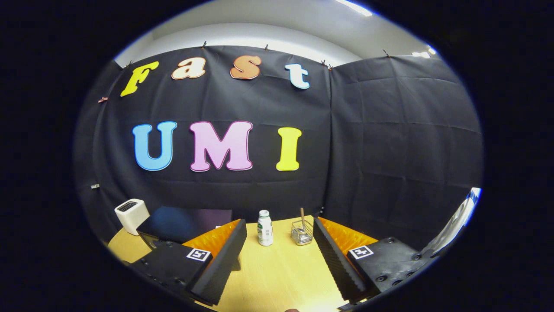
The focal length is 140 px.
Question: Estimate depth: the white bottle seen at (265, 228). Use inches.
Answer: 18.9

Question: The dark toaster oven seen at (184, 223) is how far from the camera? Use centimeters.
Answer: 33.8

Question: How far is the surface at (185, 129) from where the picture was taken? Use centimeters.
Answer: 64.9

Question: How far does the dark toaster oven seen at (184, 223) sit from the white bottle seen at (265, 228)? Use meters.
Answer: 0.296

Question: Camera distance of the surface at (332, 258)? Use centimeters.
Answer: 7.4

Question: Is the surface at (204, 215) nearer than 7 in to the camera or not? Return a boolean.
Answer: false

